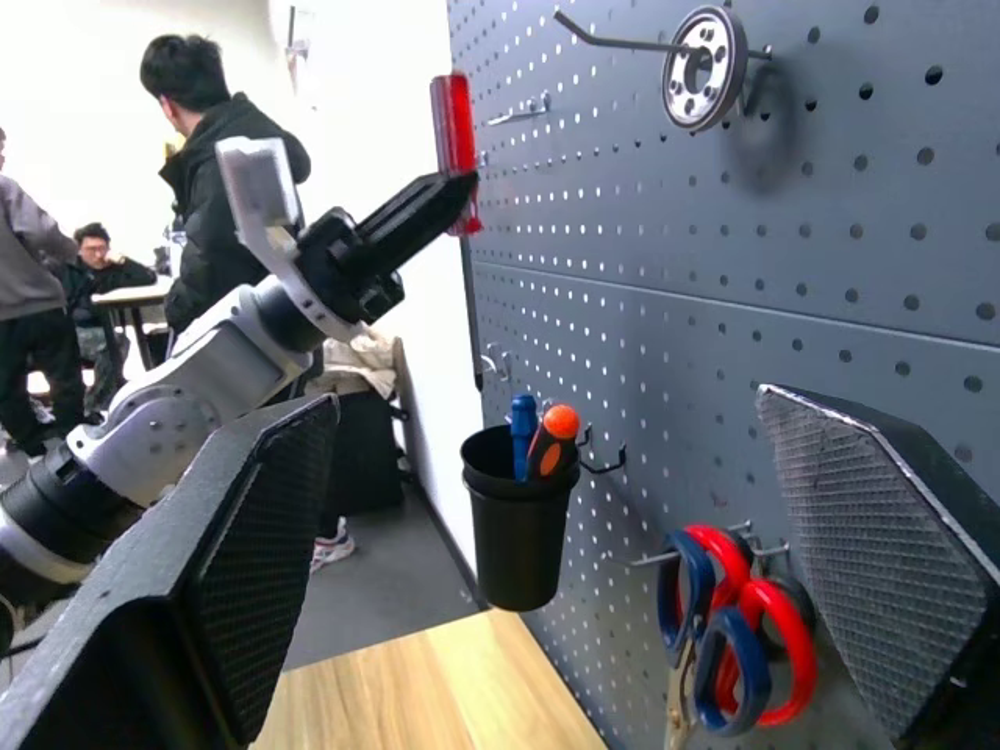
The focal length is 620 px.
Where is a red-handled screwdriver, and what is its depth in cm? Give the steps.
Location: (553, 446)
Edge pixels: (532, 441), (576, 443)
Apparent size = sqrt((576 - 532)^2 + (443 - 441)^2) = 44 px
True size: about 2.6 cm
Distance from the camera = focal length * true size / apparent size = 620 * 2.6 / 44 = 36.6 cm
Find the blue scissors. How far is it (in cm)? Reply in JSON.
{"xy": [696, 633], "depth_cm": 29.4}
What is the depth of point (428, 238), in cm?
32.1
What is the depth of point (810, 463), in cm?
9.0
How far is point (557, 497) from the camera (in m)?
0.392
